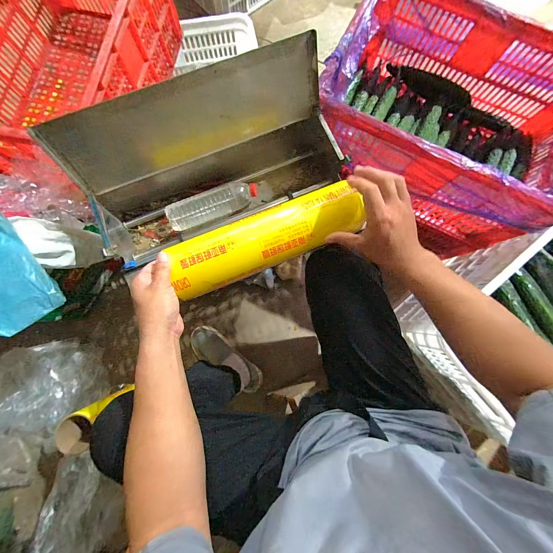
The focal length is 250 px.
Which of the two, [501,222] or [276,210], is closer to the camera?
[276,210]

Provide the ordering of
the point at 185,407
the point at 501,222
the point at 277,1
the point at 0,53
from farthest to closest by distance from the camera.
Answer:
the point at 277,1 > the point at 0,53 > the point at 501,222 > the point at 185,407

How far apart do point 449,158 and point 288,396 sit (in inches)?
30.64

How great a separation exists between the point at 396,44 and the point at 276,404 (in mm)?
1125

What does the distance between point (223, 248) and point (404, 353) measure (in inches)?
14.40

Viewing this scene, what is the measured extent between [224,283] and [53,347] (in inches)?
29.55

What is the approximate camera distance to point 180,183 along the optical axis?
0.627m

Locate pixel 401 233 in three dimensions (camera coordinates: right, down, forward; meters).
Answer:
(0.183, -0.062, 0.364)

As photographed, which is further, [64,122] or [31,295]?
[31,295]

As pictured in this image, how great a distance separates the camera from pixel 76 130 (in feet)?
1.431

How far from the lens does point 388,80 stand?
766mm

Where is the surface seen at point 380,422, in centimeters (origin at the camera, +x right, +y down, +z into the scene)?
(16.9, 23.6, 40.3)

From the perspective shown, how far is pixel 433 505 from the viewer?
0.738ft

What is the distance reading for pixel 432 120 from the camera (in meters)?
0.673

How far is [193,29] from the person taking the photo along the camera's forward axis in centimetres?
81.5

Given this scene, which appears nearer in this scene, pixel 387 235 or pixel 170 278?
pixel 387 235

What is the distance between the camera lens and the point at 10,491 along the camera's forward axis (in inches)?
29.41

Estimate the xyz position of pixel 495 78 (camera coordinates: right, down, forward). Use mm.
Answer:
(583, -529, 663)

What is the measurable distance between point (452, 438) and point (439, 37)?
91.8cm

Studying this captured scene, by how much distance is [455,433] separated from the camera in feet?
1.332

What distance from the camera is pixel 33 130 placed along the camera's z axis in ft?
1.296

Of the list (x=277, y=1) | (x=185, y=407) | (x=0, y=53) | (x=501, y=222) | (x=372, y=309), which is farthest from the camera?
(x=277, y=1)

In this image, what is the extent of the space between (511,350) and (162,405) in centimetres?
46.7
